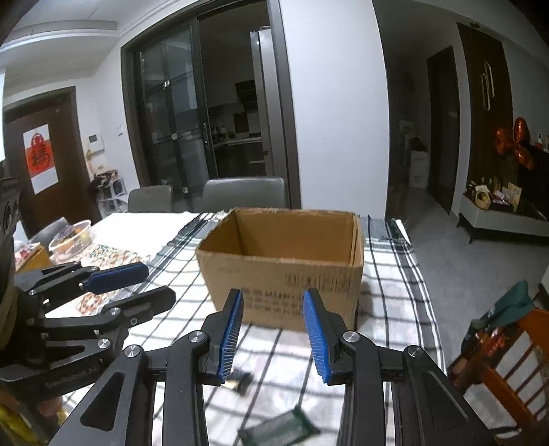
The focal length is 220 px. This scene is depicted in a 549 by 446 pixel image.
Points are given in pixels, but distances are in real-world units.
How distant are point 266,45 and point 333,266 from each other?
165.0 centimetres

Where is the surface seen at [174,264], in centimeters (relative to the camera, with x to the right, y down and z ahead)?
(-26.6, 10.7, 54.0)

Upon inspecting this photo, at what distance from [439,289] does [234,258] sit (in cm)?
155.7

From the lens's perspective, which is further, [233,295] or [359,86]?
[359,86]

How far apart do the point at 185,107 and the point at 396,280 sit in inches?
72.26

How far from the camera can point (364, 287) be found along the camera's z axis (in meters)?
0.396

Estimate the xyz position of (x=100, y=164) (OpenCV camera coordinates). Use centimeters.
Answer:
(-188.8, -67.4, 181.9)

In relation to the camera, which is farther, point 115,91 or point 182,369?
point 115,91

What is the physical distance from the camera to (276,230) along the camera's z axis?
0.413 m

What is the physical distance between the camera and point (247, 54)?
9.288ft

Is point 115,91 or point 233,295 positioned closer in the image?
point 233,295

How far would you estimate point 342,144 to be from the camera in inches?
49.84

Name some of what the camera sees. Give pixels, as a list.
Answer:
- dark green snack packet [279, 431]
- orange wooden chair [507, 361]
- clear food container [71, 239]

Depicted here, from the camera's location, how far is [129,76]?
141.5cm

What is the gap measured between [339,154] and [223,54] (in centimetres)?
316.4

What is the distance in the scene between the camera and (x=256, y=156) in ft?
11.273

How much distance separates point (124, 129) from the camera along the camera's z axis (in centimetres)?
163.8

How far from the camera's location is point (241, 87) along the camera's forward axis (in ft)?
10.360
